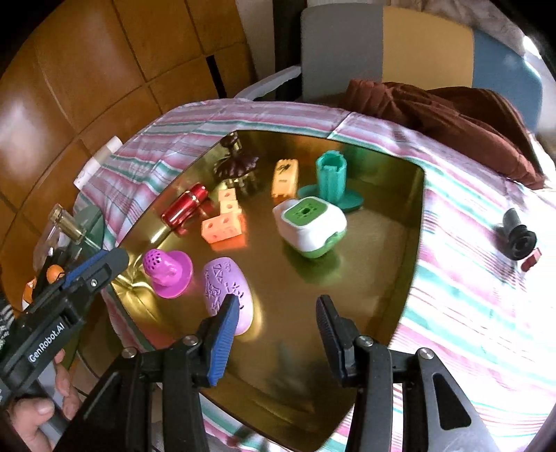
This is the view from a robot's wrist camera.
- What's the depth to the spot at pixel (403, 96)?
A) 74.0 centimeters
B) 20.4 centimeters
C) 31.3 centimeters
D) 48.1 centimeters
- C)
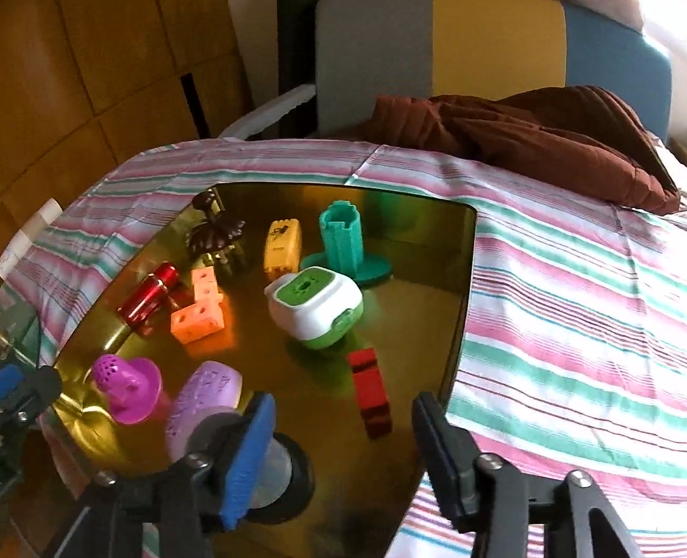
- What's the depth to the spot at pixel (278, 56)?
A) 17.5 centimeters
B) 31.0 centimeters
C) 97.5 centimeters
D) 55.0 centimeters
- C)
